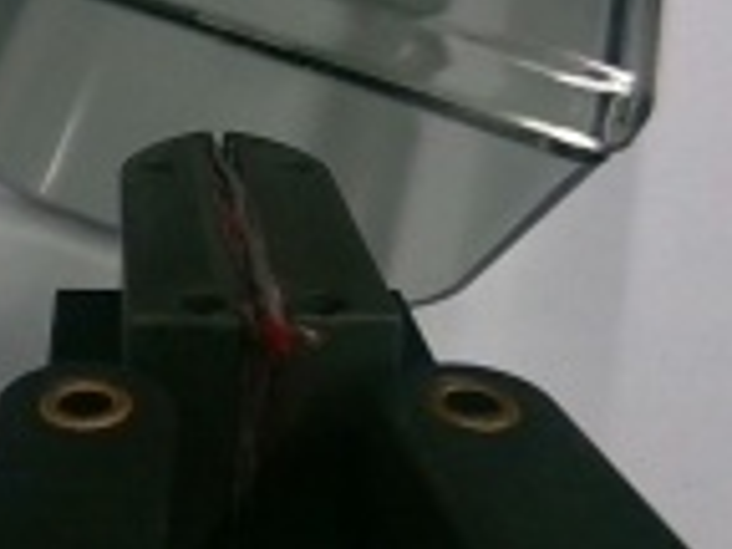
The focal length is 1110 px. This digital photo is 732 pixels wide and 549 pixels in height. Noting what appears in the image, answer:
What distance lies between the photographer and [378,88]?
0.098 m

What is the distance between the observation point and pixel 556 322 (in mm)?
148

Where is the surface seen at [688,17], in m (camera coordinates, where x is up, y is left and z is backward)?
(0.039, -0.047, -0.177)

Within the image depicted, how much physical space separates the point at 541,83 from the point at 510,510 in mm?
46

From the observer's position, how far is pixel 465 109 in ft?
0.323

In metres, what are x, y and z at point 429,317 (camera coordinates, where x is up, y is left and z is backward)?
(-0.005, -0.007, -0.142)

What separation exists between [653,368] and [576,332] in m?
0.010

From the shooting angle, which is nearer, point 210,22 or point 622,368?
point 210,22

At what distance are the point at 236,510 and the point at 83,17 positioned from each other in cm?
4.6

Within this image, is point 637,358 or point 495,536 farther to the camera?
point 637,358

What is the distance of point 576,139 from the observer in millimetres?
100

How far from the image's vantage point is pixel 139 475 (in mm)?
64

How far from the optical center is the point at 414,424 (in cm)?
7.3

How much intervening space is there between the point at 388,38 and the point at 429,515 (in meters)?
0.046

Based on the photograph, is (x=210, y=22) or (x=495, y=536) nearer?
(x=495, y=536)

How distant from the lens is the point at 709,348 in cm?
15.3

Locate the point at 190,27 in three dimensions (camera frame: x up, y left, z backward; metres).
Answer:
(0.021, 0.015, -0.094)

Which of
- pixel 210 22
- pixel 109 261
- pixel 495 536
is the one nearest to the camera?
pixel 495 536

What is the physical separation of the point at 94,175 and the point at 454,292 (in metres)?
0.047

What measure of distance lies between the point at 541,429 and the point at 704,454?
78 millimetres

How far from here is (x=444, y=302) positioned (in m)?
0.144

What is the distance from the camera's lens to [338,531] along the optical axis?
0.267ft

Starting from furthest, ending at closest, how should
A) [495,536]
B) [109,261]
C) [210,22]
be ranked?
[109,261] > [210,22] > [495,536]
